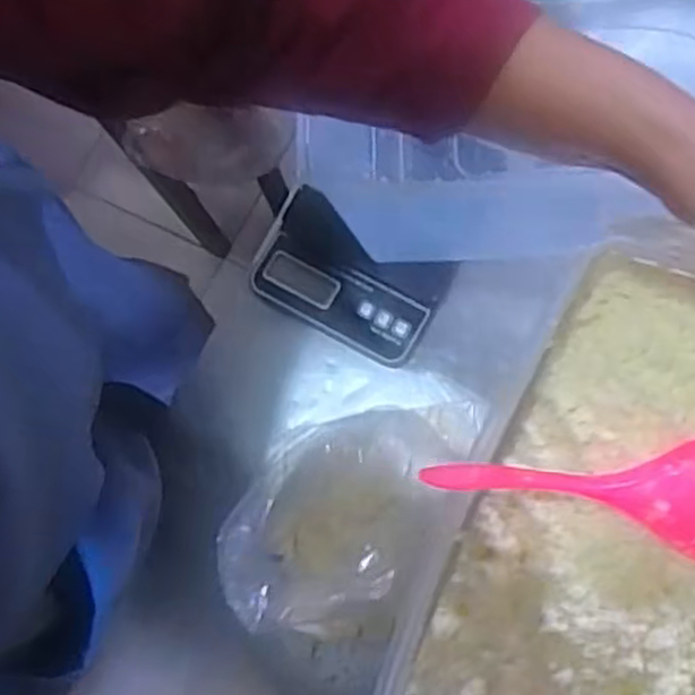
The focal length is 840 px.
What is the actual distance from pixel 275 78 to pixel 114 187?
110.1cm

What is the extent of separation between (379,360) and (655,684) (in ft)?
0.979

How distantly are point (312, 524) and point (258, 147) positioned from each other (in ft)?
1.907

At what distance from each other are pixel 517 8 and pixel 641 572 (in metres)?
0.258

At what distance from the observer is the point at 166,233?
1.431 metres

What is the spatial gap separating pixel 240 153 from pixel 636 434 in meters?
0.708

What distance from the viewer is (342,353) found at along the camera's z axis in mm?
620

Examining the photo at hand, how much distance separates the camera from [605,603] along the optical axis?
0.385 metres

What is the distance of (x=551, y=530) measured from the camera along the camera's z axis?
38.0 centimetres

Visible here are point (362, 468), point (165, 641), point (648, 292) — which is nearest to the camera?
point (648, 292)

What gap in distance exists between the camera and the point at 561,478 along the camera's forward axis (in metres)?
0.355

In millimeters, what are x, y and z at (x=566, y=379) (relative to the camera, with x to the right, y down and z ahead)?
(101, 15, 379)

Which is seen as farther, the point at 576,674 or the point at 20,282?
the point at 576,674

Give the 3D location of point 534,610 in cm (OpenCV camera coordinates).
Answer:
(9.0, 12.5, 39.3)

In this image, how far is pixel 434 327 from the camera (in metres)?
0.606

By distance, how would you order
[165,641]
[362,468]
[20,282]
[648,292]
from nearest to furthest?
[20,282] < [648,292] < [362,468] < [165,641]

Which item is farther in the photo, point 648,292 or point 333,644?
point 333,644

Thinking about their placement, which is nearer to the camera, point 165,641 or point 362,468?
point 362,468

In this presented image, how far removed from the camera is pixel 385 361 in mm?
619

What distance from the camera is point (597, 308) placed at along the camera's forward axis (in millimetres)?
380

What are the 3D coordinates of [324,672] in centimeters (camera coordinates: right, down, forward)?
(-1.3, 21.9, 57.4)

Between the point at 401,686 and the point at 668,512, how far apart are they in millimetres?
173

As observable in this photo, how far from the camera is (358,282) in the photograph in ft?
2.012
